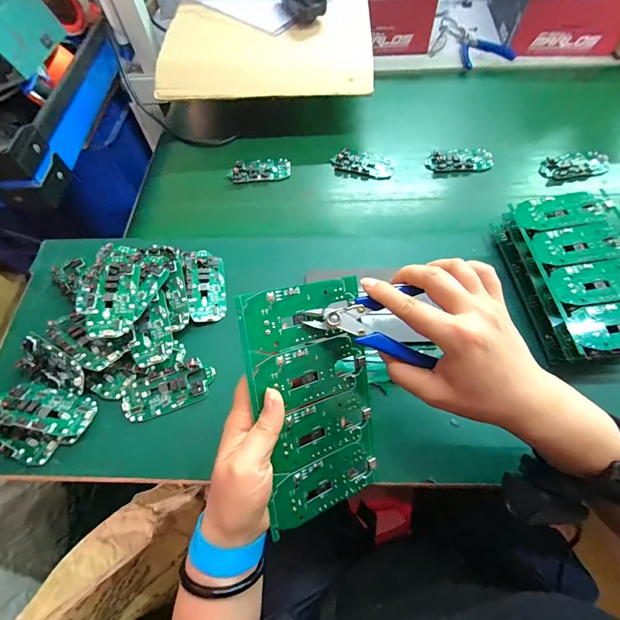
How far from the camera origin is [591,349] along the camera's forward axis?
323mm

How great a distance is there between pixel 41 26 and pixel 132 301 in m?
0.500

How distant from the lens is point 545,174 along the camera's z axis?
50.2 centimetres

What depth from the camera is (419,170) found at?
0.521 m

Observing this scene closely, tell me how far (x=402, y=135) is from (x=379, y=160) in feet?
0.698

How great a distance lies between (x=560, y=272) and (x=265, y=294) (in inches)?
12.56

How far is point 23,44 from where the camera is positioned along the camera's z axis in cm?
49.2

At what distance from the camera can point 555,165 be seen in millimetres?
501

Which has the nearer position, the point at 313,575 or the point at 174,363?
the point at 174,363

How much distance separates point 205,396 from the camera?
366mm

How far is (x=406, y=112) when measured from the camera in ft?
2.180

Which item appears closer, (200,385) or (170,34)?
(200,385)

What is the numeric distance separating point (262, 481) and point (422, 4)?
78.7 centimetres

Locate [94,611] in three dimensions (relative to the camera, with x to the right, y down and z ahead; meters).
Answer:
(-0.320, 0.448, 0.504)

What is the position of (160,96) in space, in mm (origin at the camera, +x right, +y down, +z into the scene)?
(-225, -321, 509)

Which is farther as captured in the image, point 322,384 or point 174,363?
point 174,363

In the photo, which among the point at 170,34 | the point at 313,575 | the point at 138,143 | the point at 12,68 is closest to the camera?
the point at 313,575

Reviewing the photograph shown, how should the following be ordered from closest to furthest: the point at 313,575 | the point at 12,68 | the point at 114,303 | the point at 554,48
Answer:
the point at 114,303 < the point at 313,575 < the point at 12,68 < the point at 554,48

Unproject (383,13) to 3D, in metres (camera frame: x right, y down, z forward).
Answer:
(0.145, -0.586, 0.669)

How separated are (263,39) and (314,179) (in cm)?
24.5

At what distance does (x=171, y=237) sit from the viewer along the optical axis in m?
0.485

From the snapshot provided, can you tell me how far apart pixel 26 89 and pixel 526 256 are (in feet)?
2.324

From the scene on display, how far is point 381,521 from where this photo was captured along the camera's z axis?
20.29 inches
